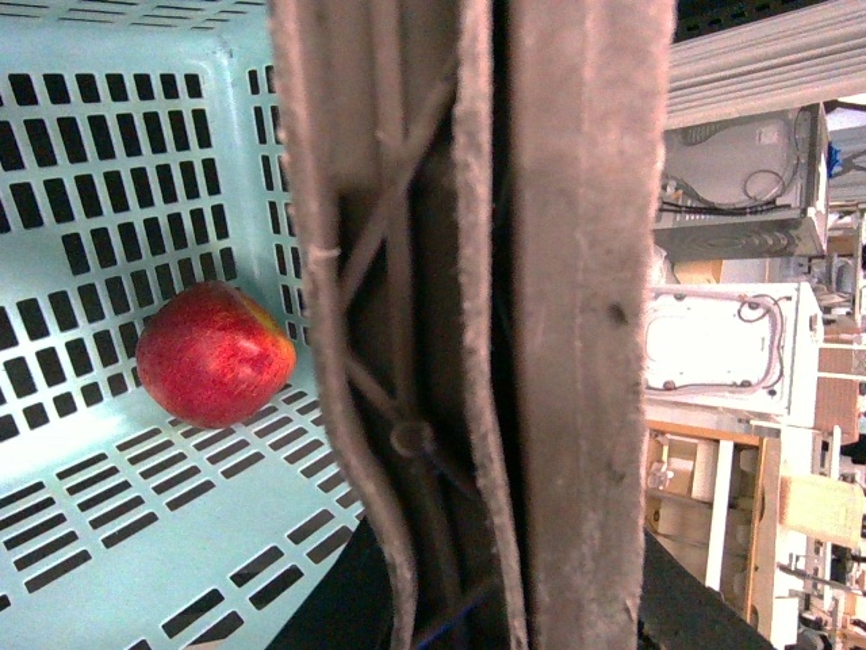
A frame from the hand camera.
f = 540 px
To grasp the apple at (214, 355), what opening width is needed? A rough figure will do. 68 mm
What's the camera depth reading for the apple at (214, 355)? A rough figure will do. 260 mm
